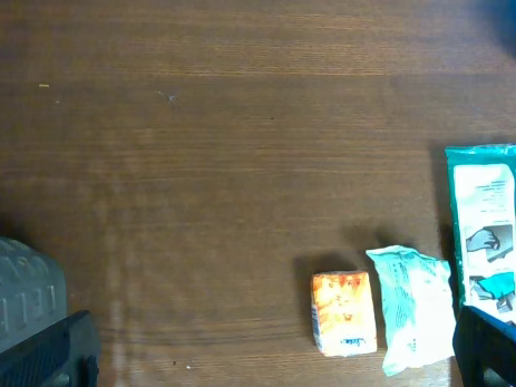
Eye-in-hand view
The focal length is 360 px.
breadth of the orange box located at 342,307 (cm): 6
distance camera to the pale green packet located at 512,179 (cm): 36
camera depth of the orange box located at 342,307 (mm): 335
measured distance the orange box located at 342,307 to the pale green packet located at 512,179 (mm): 216
